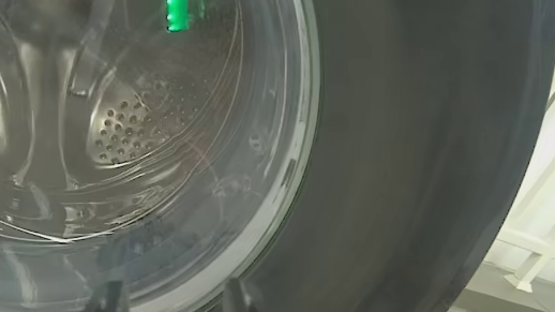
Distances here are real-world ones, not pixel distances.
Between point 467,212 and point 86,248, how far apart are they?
24.2cm

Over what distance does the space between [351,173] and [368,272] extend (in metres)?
0.06

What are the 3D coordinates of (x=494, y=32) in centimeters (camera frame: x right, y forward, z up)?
(10.0, 27.8, 5.6)

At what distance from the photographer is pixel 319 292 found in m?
0.33

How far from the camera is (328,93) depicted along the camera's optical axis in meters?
0.30

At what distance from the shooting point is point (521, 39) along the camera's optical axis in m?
0.28

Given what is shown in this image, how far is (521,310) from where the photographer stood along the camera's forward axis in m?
1.80

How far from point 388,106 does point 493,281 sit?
5.697 ft

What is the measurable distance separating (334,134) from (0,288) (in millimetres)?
246

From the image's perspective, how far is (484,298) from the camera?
5.692ft

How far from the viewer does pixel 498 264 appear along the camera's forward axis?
1.99m

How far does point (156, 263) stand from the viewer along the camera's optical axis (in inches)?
13.81

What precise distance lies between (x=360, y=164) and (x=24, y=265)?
0.772ft

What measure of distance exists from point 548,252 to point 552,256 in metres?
0.07

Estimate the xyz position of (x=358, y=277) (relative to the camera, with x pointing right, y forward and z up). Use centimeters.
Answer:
(5.1, 32.8, -7.5)

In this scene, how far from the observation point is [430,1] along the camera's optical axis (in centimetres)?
28.1

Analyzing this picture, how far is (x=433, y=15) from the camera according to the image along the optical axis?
0.28m

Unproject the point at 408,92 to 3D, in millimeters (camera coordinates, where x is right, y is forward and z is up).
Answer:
(68, 299, 31)
